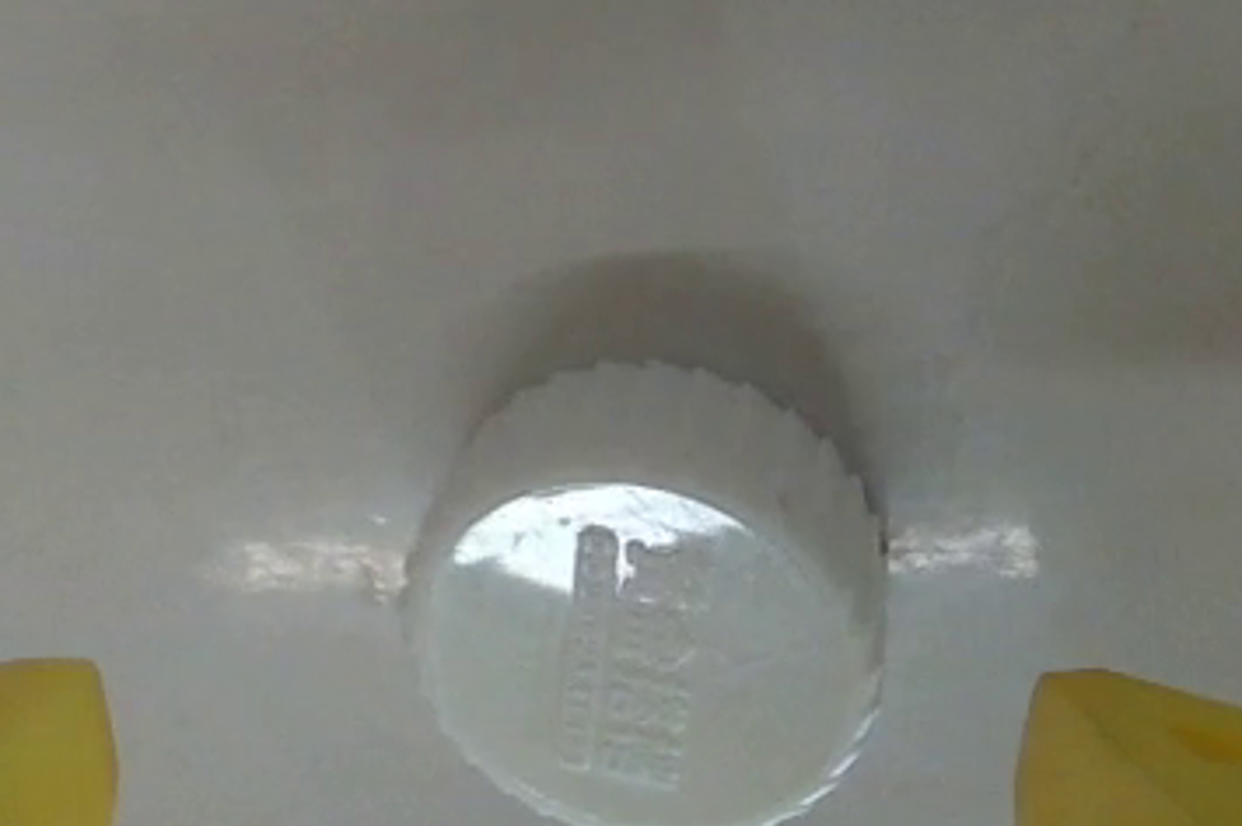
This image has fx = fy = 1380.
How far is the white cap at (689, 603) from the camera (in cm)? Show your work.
True size ≈ 4.0 cm
Edge pixels: (407, 603), (883, 603)
Size in pixels = 883 − 407 = 476 px
Distance from the camera = focal length × true size / size in pixels = 1380 × 4.0 / 476 = 11.6 cm
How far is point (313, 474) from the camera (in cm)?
13.4
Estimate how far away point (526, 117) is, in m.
0.12
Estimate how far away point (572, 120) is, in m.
0.11
